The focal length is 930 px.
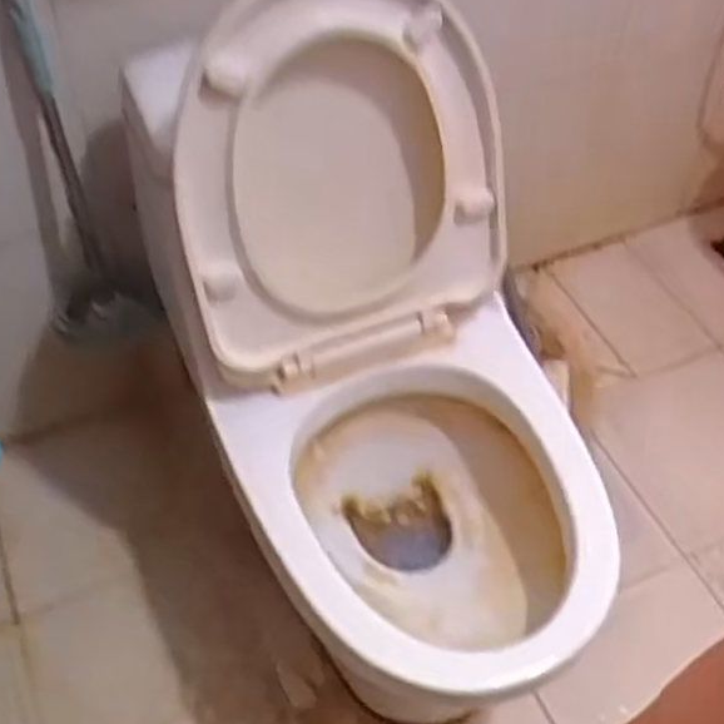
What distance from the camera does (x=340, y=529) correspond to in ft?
3.479

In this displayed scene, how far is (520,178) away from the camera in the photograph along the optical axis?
148.0cm

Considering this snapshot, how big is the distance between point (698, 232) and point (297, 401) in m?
0.927

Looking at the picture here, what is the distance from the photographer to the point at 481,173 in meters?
0.930

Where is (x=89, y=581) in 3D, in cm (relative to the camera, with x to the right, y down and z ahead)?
(-36.1, 29.1, 122.4)

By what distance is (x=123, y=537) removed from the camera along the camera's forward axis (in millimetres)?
1245

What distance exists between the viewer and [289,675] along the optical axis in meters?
1.157

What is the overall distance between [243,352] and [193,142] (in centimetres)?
22.7

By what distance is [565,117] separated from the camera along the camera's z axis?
1397 mm

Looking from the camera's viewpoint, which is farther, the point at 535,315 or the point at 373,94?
the point at 535,315

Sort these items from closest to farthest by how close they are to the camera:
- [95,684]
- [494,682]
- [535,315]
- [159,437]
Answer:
1. [494,682]
2. [95,684]
3. [159,437]
4. [535,315]

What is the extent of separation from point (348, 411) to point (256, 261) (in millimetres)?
225

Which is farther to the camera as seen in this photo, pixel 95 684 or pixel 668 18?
pixel 668 18

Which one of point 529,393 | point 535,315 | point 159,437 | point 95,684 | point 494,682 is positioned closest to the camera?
point 494,682

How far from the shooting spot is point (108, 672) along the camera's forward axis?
115.2 centimetres

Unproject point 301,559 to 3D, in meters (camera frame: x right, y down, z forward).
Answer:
(-0.057, 0.186, 0.876)

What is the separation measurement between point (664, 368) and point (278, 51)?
0.869 metres

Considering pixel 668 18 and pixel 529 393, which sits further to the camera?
pixel 668 18

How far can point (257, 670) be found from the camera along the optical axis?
1.164m

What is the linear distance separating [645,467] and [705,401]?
0.532ft

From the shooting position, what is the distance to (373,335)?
986 millimetres

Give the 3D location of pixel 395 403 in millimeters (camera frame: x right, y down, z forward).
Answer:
(38, 48, 1067)

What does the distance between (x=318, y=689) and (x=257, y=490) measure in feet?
1.215
